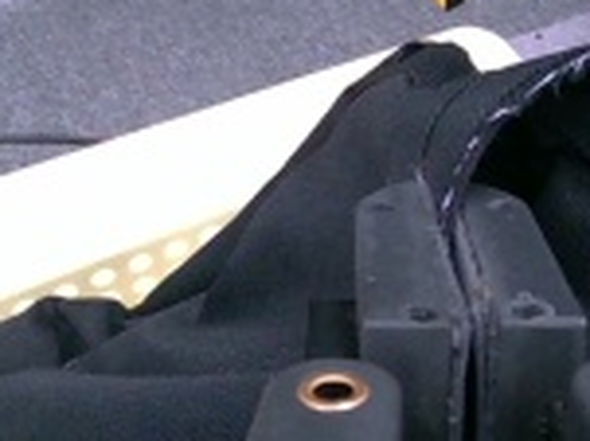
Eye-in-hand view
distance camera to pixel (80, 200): 17.2 in
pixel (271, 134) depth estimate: 18.4 in
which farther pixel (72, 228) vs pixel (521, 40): Pixel (521, 40)
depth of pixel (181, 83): 53.4 in
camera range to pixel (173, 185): 17.5 in
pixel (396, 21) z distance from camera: 58.4 in
